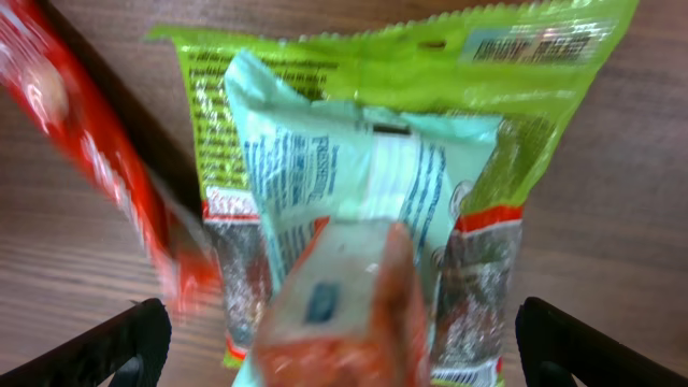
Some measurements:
tool tip to the packet located at (46, 81) along axis (centimeters) = 6
the packet located at (46, 81) in-plane end effector correction (centimeters; positive means left and up) = [+11, +5]
